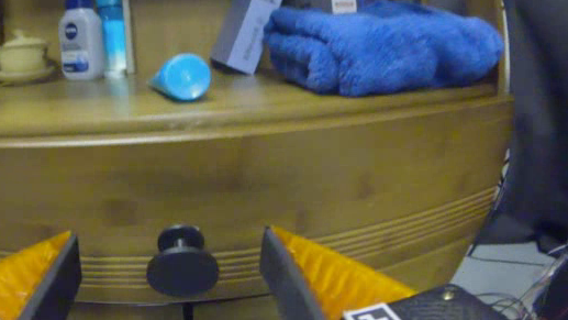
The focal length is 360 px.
1. At what distance from the camera does the surface at (360, 236) appear?
a. 15 centimeters b. 25 centimeters c. 9 centimeters
b
2. Depth check: which is nearer the camera, the surface at (431, 117) or the surface at (413, 253)?
a. the surface at (413, 253) b. the surface at (431, 117)
b
3. Is the gap between the camera and the surface at (282, 197) smaller than 40 centimeters?
a. No b. Yes
b
4. Depth check: which is nearer the camera, the surface at (332, 19) or the surface at (113, 87)?
a. the surface at (113, 87) b. the surface at (332, 19)
b
5. camera to the surface at (37, 266) distance pls
a. 10 centimeters b. 6 centimeters
a
6. Measure the straight-line distance from the surface at (37, 266) to the surface at (332, 19).
a. 17 centimeters b. 24 centimeters
b
7. What's the as-the-crow-flies distance from the surface at (360, 236) to the surface at (413, 253)?
a. 3 centimeters b. 6 centimeters c. 2 centimeters d. 1 centimeter
b
8. If you measured straight from the surface at (431, 117) to the surface at (113, 87) with a ruler, what would you get?
a. 45 centimeters b. 29 centimeters
b
